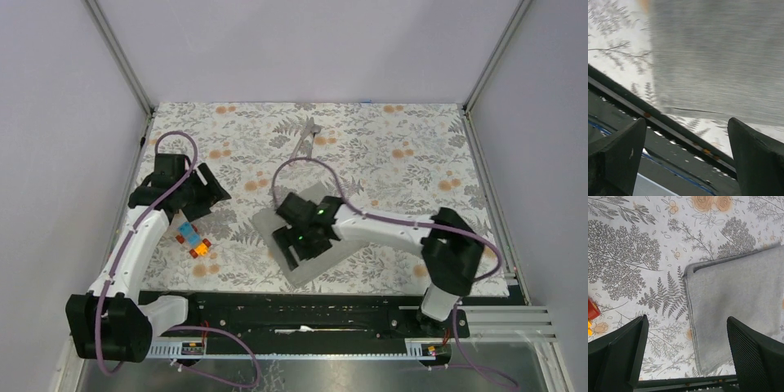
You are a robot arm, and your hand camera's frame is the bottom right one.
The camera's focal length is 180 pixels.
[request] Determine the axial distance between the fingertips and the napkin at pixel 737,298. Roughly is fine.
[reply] 16 centimeters from the fingertips.
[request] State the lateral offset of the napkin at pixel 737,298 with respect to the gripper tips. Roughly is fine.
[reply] Should be 11 centimeters to the right.
